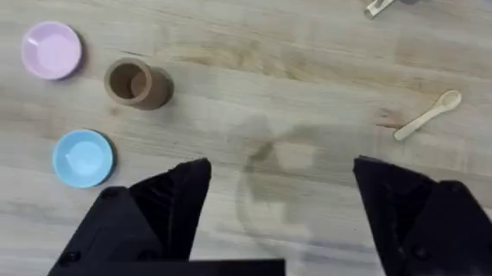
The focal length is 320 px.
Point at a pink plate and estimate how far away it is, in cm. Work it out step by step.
Pixel: (50, 48)
Endpoints: (22, 50), (81, 50)
Apparent size = 81 - 22 = 59 px
Physical size ~ 8.0 cm
Depth = focal length * physical size / apparent size = 320 * 8.0 / 59 = 43.4 cm
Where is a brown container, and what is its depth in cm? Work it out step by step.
Pixel: (135, 83)
Endpoints: (127, 105), (147, 65)
Apparent size = sqrt((147 - 127)**2 + (105 - 65)**2) = 45 px
Physical size ~ 5.4 cm
Depth = focal length * physical size / apparent size = 320 * 5.4 / 45 = 38.4 cm
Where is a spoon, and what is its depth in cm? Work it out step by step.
Pixel: (450, 100)
Endpoints: (393, 135), (460, 94)
Apparent size = sqrt((460 - 393)**2 + (135 - 94)**2) = 79 px
Physical size ~ 11.1 cm
Depth = focal length * physical size / apparent size = 320 * 11.1 / 79 = 45.0 cm
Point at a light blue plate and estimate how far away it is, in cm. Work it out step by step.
Pixel: (83, 151)
Endpoints: (53, 158), (113, 158)
Apparent size = 113 - 53 = 60 px
Physical size ~ 8.1 cm
Depth = focal length * physical size / apparent size = 320 * 8.1 / 60 = 43.2 cm
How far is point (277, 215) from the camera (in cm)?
43.9
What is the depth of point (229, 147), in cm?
43.9
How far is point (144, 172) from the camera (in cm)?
43.6
